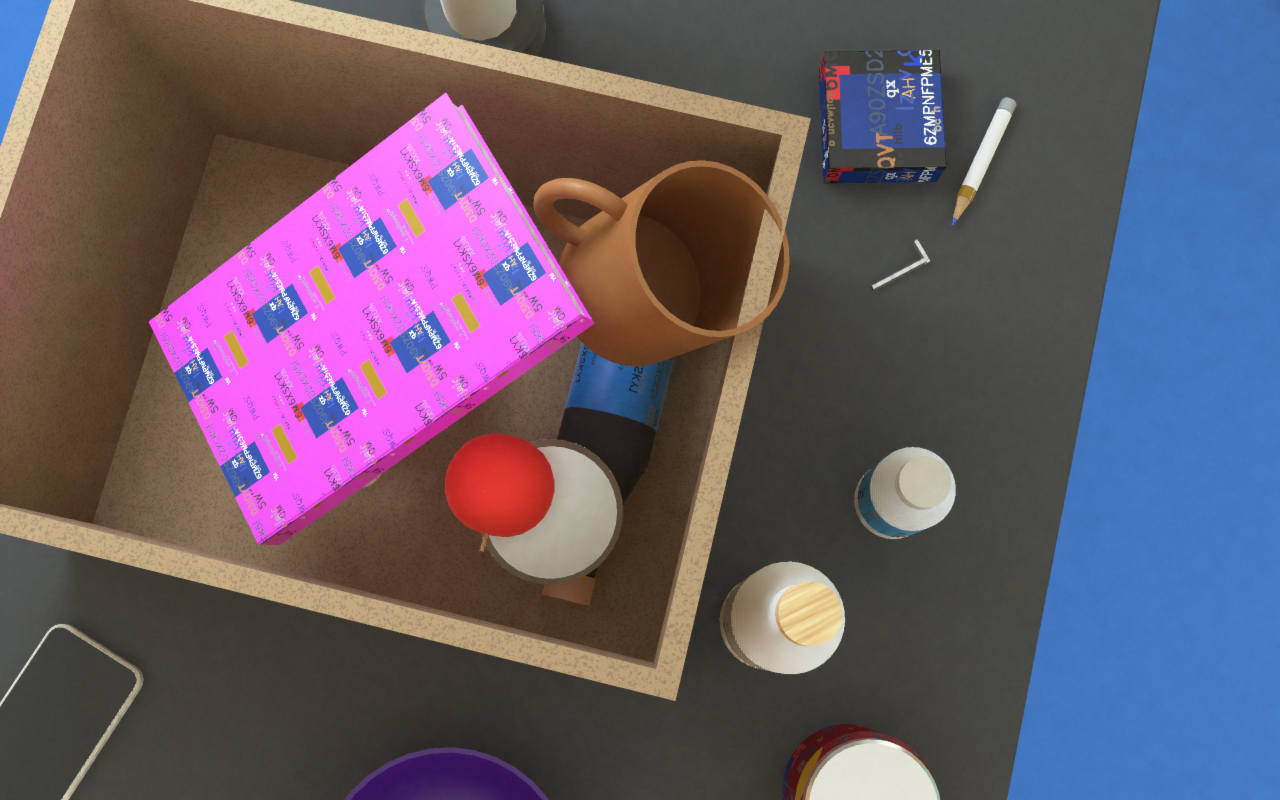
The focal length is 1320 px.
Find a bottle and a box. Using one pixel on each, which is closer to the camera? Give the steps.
Bottle: at (783, 618), depth ≈ 61.8 cm
Box: at (882, 116), depth ≈ 87.5 cm
Depths: 61.8 < 87.5
Closer: bottle
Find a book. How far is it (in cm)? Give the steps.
Position in the image: (367, 322)
Edges: (203, 431), (522, 206)
Span in pixels = √((522 - 203)² + (431 - 206)²) = 390 px
Real span ≈ 21.2 cm
Distance from the camera = focal length × real span / span in pixels = 1320 × 21.2 / 390 = 71.8 cm
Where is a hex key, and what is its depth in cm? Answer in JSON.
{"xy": [906, 269], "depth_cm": 88.4}
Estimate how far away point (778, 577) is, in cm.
69.1
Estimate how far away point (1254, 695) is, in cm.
166.1
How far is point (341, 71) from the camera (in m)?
0.735
